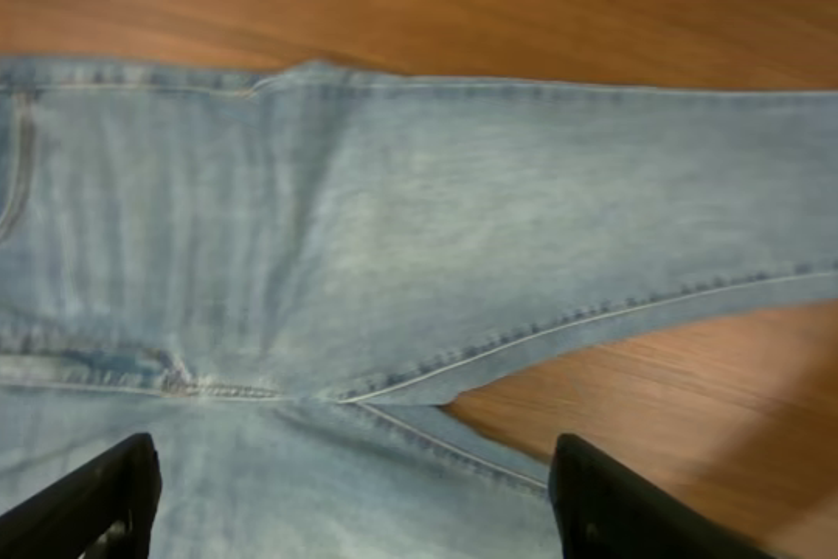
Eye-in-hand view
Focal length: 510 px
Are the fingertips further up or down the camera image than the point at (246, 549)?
up
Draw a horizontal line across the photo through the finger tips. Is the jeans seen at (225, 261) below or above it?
above
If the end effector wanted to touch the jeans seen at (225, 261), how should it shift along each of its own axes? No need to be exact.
4 inches to the left / 3 inches down / 10 inches forward
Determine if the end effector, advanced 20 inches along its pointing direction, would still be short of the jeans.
nope
